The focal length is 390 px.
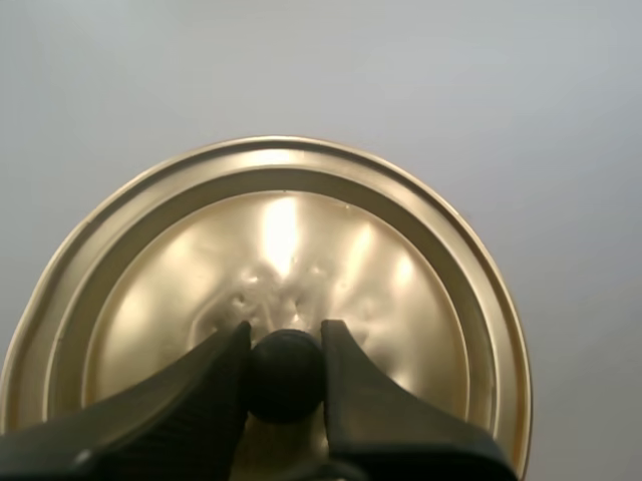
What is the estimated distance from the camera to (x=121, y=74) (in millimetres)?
279

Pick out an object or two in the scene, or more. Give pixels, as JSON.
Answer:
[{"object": "round gold lid", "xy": [270, 260]}]

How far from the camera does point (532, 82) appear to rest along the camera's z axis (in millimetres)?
288

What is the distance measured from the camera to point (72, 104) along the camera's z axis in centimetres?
27.2

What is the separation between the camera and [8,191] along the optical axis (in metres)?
0.253
